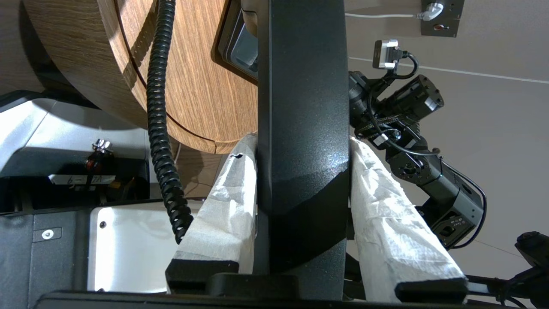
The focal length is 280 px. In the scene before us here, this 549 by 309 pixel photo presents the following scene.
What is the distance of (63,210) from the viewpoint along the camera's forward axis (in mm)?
370

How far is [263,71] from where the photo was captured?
0.099 m

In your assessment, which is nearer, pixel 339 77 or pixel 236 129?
pixel 339 77

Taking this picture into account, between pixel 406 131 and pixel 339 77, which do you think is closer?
pixel 339 77

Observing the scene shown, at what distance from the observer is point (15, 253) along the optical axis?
1.068 feet

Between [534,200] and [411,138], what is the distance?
59.8 centimetres

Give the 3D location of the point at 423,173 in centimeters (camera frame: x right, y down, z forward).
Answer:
(21.9, 2.2, 41.8)

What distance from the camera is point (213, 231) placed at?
0.227 ft

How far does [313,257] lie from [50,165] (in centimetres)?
60.1

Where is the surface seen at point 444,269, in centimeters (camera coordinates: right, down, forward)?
(3.6, 2.4, 6.0)

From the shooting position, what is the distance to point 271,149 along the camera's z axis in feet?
0.312

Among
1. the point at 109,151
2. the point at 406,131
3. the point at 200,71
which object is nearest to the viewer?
the point at 200,71

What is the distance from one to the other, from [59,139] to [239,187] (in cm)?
59.2

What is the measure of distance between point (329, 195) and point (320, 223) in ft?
0.033

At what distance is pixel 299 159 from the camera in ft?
0.317

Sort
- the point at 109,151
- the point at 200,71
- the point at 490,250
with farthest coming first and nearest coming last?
1. the point at 490,250
2. the point at 109,151
3. the point at 200,71

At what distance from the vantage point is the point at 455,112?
873mm

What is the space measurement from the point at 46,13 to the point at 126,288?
1.212 ft

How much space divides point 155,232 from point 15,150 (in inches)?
10.85

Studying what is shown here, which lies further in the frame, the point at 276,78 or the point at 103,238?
the point at 103,238

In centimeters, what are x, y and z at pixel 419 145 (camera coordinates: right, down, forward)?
(21.6, -2.0, 42.3)

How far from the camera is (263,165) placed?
0.098 m

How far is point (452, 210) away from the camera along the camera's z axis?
0.424 meters
